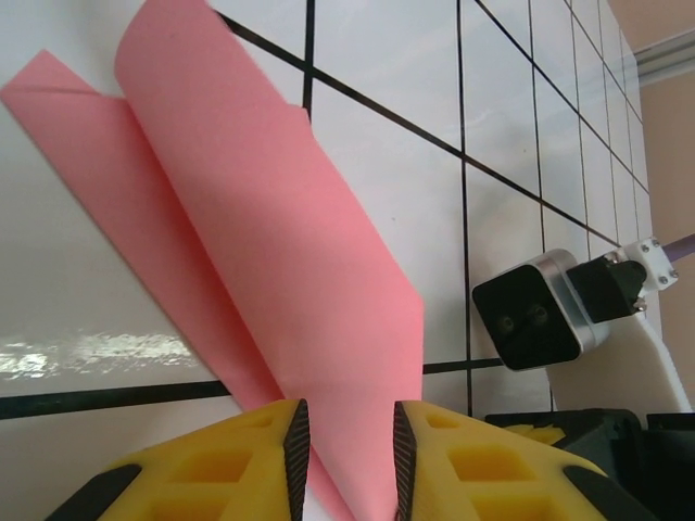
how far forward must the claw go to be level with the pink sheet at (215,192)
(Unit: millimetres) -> 39 millimetres.
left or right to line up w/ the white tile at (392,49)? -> I'd say right.
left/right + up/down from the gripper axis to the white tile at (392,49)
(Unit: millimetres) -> Move 17 millimetres right and 73 millimetres up.
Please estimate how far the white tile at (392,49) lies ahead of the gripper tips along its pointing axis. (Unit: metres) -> About 0.129 metres.
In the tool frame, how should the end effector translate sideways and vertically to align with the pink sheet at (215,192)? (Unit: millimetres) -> Move 35 millimetres left and 39 millimetres up.
